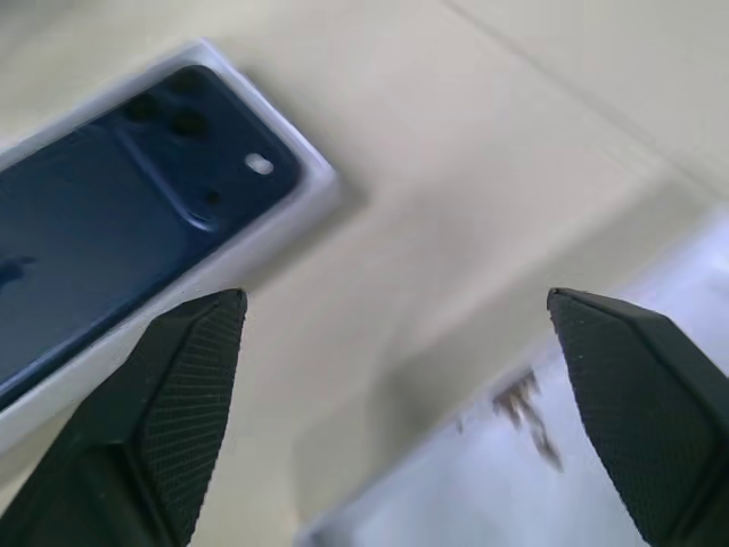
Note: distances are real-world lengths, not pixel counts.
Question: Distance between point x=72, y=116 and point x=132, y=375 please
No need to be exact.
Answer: 7 inches or so.

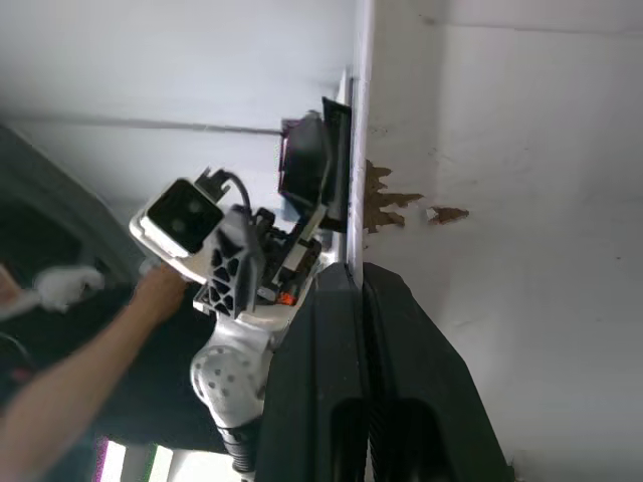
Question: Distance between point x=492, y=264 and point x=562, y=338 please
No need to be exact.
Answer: 1 inch or so.

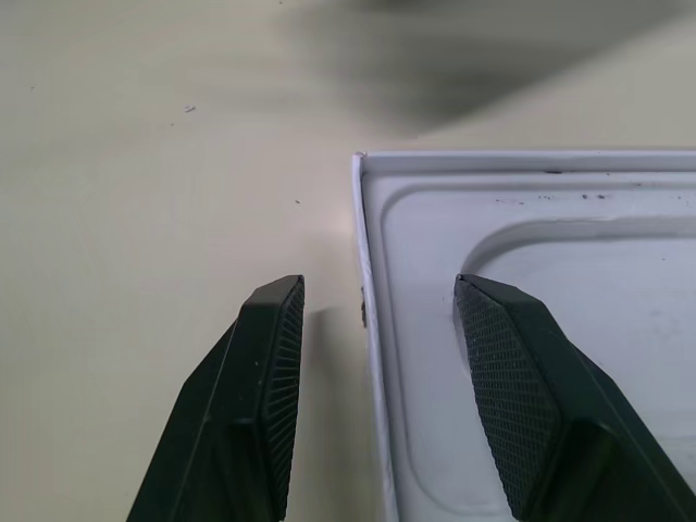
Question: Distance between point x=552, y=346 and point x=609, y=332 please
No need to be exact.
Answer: 2 inches or so.

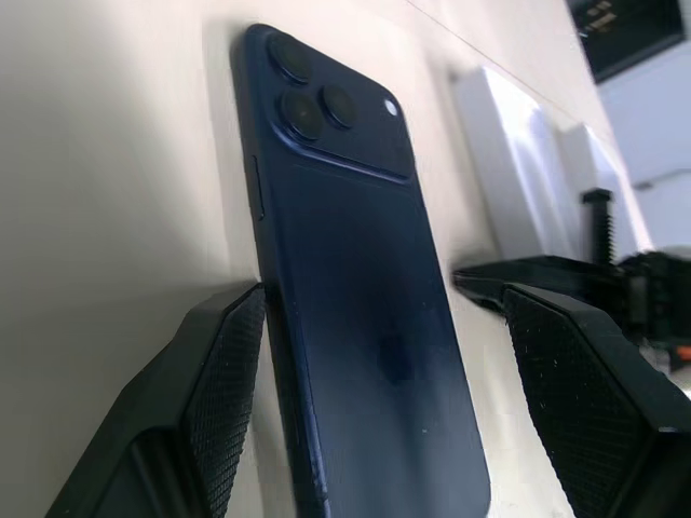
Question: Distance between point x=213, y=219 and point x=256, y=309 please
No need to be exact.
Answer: 1 inch or so.

